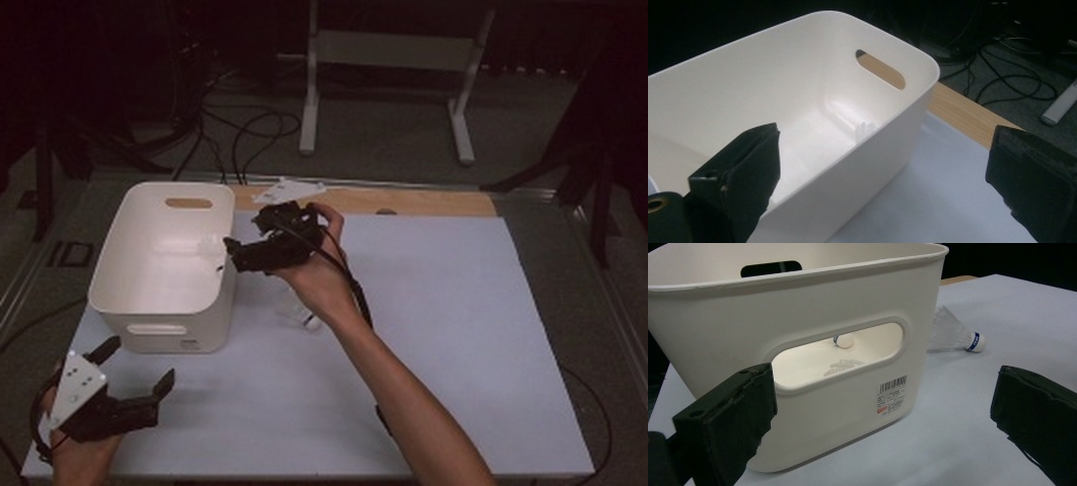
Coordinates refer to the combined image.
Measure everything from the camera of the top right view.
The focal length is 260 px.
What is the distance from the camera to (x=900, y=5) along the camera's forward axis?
138.8cm

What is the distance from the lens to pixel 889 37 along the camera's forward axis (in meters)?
0.28

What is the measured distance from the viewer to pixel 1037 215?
7.1cm

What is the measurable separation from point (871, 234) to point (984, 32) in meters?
1.67

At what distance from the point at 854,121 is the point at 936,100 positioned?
167 millimetres

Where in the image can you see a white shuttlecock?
(864, 128)

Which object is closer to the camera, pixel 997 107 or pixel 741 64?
pixel 741 64

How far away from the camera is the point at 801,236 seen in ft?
0.67

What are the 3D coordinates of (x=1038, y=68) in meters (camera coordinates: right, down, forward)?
(1.076, -0.322, 1.570)

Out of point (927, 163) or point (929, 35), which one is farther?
point (929, 35)

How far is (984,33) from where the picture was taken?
1.62 meters

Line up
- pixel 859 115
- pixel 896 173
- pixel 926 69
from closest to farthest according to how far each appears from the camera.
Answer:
pixel 926 69
pixel 896 173
pixel 859 115

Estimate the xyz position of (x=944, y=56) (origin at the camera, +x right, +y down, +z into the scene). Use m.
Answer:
(0.522, -0.408, 1.625)

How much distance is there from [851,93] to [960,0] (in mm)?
1190

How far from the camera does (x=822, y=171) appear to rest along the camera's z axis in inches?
6.33

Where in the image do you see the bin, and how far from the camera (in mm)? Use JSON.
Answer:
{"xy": [832, 119], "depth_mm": 386}

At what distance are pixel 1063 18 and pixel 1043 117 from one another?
0.54m

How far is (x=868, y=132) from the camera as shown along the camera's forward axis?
0.36 m

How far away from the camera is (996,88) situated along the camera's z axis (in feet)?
4.75
